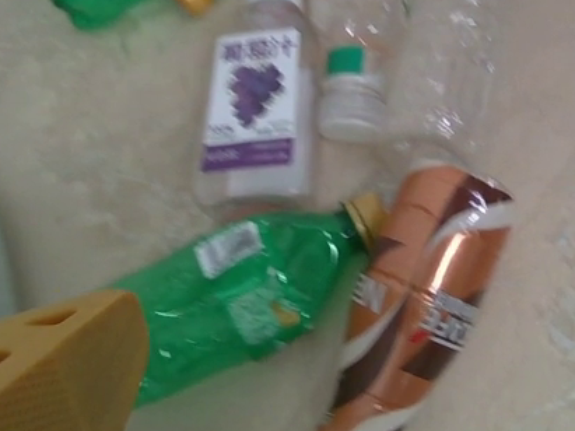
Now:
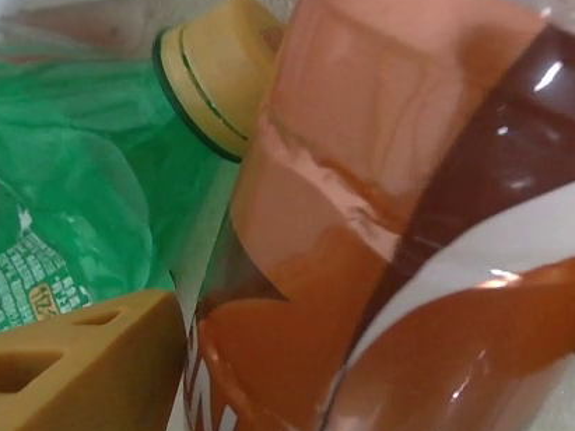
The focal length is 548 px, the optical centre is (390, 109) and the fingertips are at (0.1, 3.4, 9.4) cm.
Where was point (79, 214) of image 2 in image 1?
[298, 269]
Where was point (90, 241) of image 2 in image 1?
[298, 283]
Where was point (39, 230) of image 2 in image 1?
[277, 276]
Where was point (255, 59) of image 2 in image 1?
[380, 210]
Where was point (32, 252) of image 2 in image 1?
[271, 287]
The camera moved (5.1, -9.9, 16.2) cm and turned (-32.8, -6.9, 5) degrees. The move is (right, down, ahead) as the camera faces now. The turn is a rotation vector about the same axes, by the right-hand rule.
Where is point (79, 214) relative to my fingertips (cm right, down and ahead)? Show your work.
Same point in image 1: (298, 269)
Lens distortion: small
With the camera's turn undone = (298, 269) rotated by (32.8, 6.9, -5) degrees = (367, -49)
Disparity in x = 367 - 79 = 288 px
Pixels from centre = 367 - 390 = -23 px
Depth = (focal length * move right - pixels from centre * move ahead) / disparity = (548 * 5.1 - (-23) * 16.2) / 288 = (2794.8 - (-372.6)) / 288 = 3167.4 / 288 = 11.0 cm
Right of the camera = (x - centre x) * depth / focal length = (79 - 390) * 11.0 / 548 = -6.2 cm
Down from the camera = (y - centre y) * depth / focal length = (214 - 109) * 11.0 / 548 = 2.1 cm
Offset = (right, down, depth) - fingertips = (-6.2, 2.1, 11.0) - (0.1, 3.4, 9.4) = (-6.3, -1.3, 1.6) cm
Between the fingers? no
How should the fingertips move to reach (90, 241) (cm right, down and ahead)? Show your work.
Same point in image 1: (298, 283)
Lens distortion: small
With the camera's turn undone = (298, 283) rotated by (32.8, 6.9, -5) degrees = (369, -36)
Disparity in x = 369 - 90 = 279 px
Pixels from centre = 369 - 390 = -21 px
Depth = (focal length * move right - pixels from centre * move ahead) / disparity = (548 * 5.1 - (-21) * 16.2) / 279 = (2794.8 - (-340.2)) / 279 = 3135 / 279 = 11.2 cm
Right of the camera = (x - centre x) * depth / focal length = (90 - 390) * 11.2 / 548 = -6.1 cm
Down from the camera = (y - centre y) * depth / focal length = (241 - 109) * 11.2 / 548 = 2.7 cm
Offset = (right, down, depth) - fingertips = (-6.1, 2.7, 11.2) - (0.1, 3.4, 9.4) = (-6.2, -0.7, 1.8) cm
Between the fingers? no
